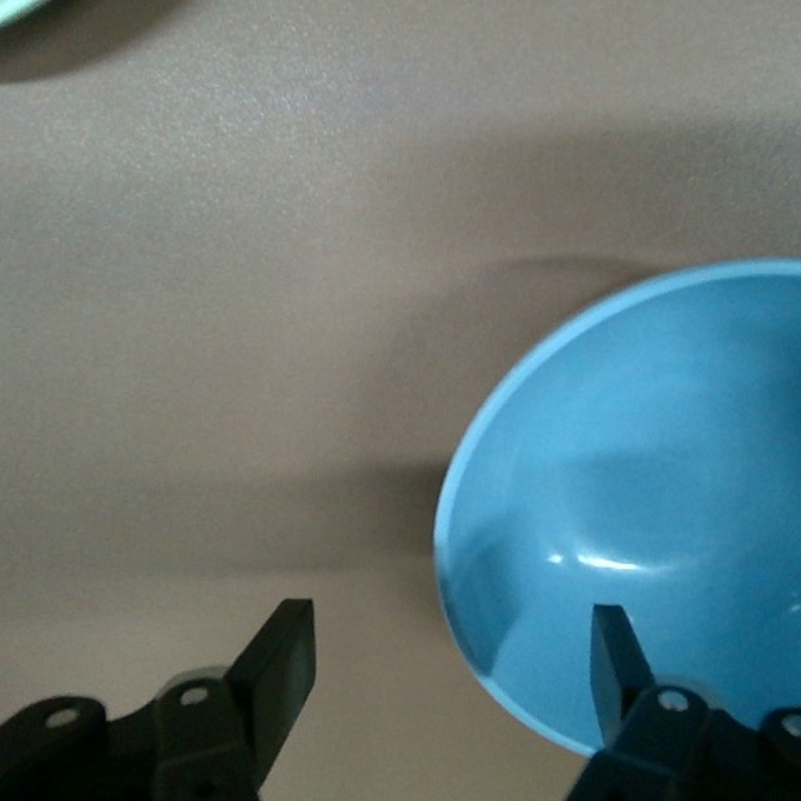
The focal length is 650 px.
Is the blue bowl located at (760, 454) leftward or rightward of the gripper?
right
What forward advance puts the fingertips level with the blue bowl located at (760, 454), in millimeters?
34
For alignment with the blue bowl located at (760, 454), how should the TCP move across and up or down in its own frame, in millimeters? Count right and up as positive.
(91, 45)
